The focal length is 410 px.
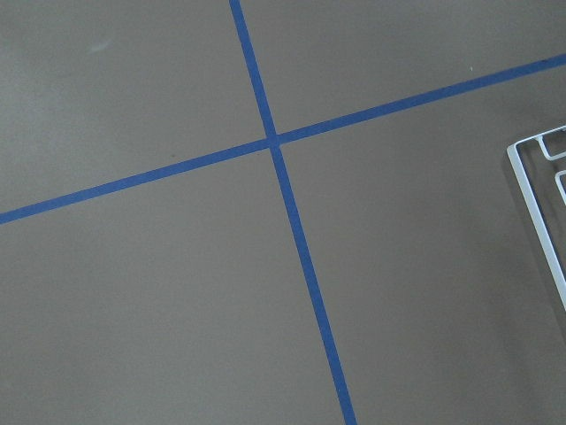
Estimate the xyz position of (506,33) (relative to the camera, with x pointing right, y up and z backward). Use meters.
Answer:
(0.213, 0.173, -0.391)

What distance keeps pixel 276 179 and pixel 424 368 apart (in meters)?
0.220

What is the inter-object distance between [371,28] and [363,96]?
0.069 metres

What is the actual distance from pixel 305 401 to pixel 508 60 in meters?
0.371

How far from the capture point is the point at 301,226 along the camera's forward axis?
0.389m

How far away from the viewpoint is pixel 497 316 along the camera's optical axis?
0.370 metres

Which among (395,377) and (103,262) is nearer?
(395,377)

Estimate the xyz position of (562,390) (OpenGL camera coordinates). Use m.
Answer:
(0.248, -0.156, -0.362)

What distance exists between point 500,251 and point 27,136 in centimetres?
47.1

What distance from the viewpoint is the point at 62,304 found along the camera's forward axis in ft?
1.301

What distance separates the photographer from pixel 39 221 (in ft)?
1.328

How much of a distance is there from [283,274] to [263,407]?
0.123 m

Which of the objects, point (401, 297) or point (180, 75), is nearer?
point (401, 297)

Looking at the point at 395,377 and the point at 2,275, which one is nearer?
the point at 395,377

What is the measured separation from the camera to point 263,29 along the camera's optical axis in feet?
1.335

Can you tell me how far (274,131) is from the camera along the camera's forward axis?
398 millimetres

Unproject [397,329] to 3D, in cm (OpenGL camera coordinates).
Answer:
(10.5, -10.6, -37.5)

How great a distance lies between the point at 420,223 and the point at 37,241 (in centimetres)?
37.0

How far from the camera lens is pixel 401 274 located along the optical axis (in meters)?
0.379

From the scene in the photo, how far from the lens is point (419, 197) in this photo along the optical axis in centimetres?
38.3

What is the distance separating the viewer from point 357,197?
38.7 centimetres
